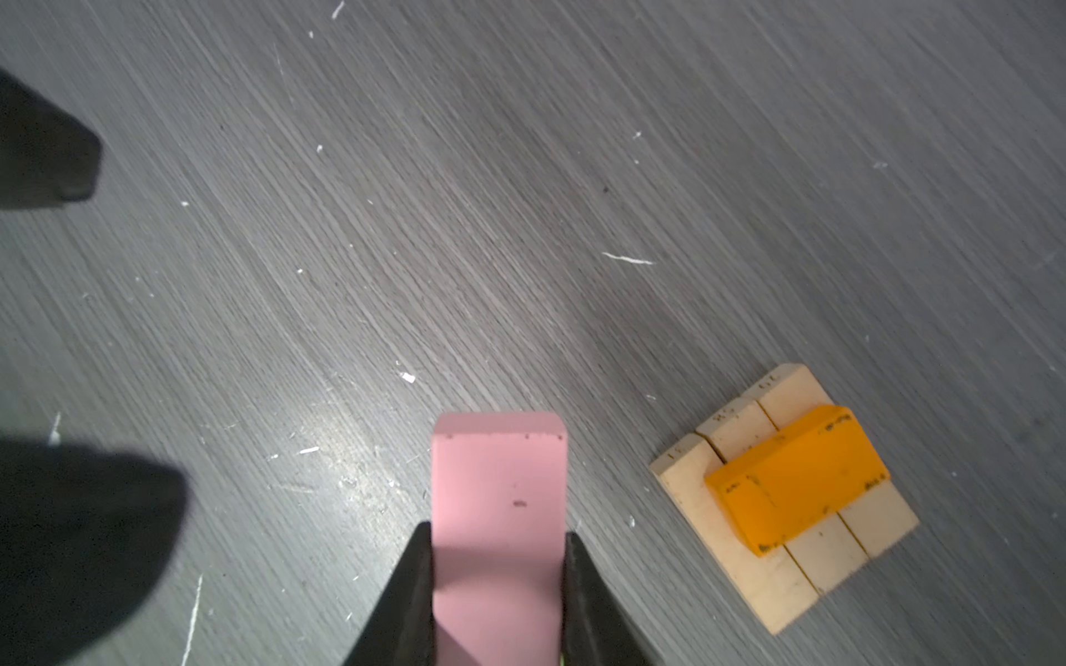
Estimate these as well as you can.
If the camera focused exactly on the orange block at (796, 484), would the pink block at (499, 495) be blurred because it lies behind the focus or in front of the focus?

in front of the focus

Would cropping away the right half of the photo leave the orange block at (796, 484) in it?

no

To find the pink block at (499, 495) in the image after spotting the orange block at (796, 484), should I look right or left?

left

